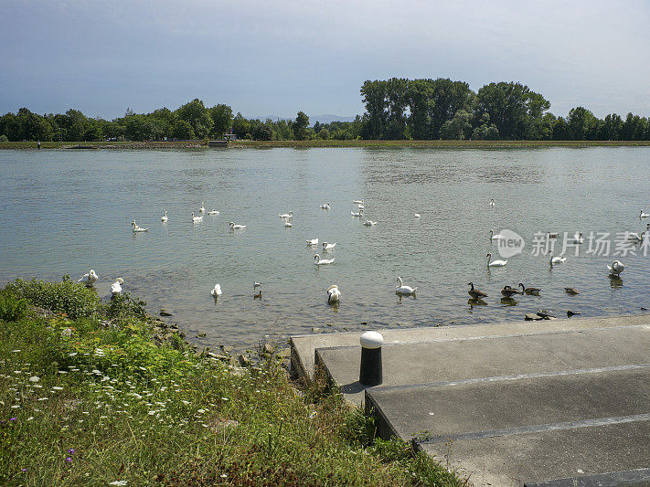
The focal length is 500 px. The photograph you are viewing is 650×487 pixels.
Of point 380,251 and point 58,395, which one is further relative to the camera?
point 380,251

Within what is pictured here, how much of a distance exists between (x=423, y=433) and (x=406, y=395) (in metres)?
0.86

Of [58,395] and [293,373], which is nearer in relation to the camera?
[58,395]

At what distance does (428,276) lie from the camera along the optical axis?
16110mm

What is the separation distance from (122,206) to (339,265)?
789 inches

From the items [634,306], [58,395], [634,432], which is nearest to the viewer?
[634,432]

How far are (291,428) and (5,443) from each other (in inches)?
95.7

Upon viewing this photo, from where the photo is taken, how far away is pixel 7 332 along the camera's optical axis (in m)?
7.69

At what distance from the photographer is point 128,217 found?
28.7 metres

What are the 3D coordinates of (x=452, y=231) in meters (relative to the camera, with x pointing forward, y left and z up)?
(24.06, -6.17, 0.57)

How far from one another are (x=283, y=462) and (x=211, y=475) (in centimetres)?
61

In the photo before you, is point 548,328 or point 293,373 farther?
point 548,328

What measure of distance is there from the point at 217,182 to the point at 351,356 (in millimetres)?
42964

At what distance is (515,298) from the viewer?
1405 centimetres

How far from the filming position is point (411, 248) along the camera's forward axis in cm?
2028

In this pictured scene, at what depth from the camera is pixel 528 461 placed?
4101 millimetres

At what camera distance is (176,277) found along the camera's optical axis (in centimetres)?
1625

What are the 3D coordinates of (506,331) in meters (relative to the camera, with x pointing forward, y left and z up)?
(9.43, -3.45, -1.66)

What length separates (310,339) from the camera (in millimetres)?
8631

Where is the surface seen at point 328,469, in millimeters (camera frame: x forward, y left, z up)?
(4156, -32, -1871)

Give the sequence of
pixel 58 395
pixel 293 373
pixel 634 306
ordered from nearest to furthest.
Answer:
pixel 58 395
pixel 293 373
pixel 634 306

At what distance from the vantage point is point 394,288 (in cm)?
1473

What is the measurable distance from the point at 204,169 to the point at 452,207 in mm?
39663
